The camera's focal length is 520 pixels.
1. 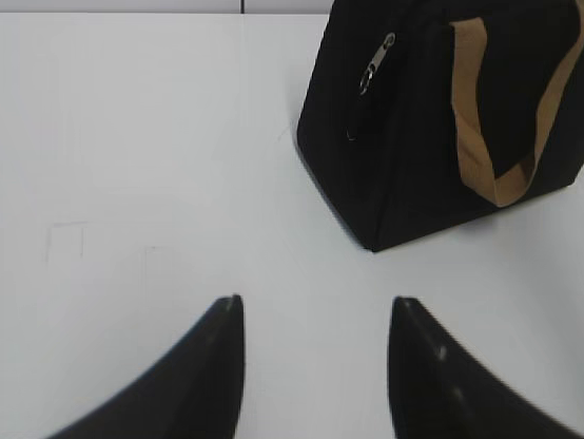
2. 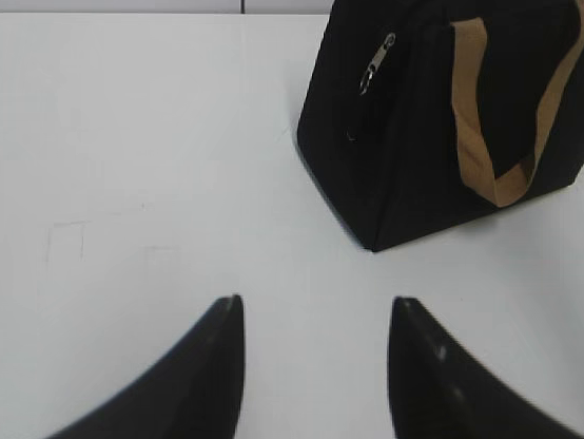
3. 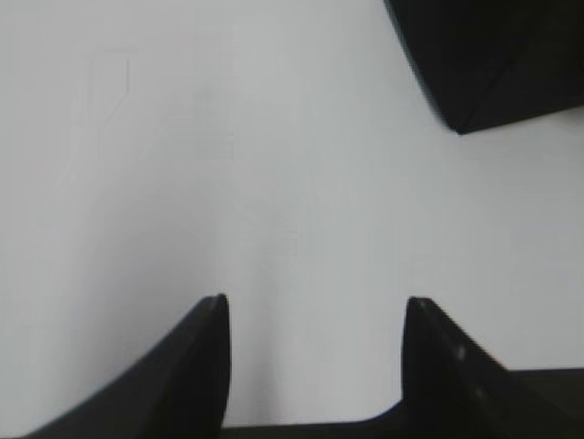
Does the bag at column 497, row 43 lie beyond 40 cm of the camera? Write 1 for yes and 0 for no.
0
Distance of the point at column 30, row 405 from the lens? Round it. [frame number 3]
About 31 cm from the camera.
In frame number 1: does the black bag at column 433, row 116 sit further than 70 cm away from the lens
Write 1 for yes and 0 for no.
0
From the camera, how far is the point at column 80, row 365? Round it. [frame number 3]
31 cm from the camera.
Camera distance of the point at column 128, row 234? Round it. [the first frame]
Close to 43 cm.
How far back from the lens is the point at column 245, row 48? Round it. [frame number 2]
It's 61 cm away.
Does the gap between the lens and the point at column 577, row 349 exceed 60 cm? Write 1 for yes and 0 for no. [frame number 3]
0
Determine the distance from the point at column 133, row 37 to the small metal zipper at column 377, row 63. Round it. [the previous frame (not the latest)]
They're about 38 cm apart.
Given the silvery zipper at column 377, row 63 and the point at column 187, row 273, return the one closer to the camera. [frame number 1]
The silvery zipper at column 377, row 63 is the nearer one.
